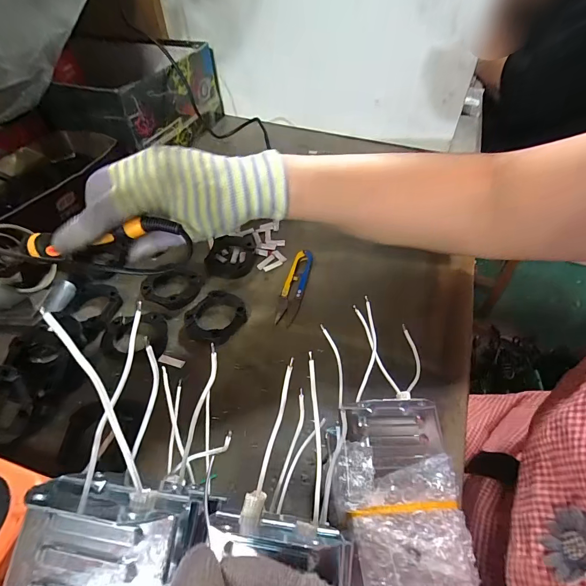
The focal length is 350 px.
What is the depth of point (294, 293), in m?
0.349
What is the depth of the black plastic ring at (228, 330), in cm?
33.5
